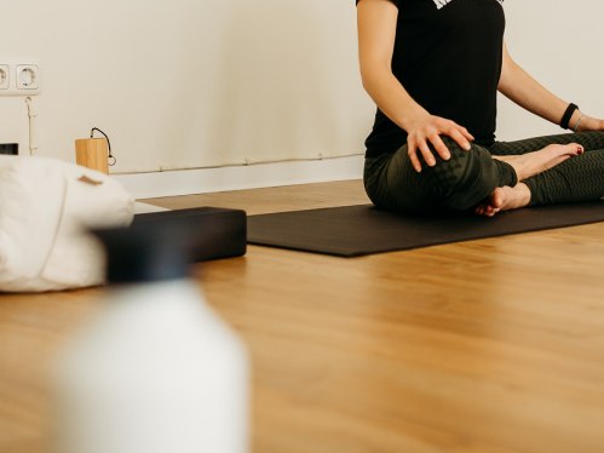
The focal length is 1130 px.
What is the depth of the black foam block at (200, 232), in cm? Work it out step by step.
Opposite edges: (133, 223), (247, 223)
Actual size ≈ 20.7 cm
Size in the image = 247 - 133 = 114 px
Distance = focal length * actual size / size in the image = 1130 * 20.7 / 114 = 205.2 cm
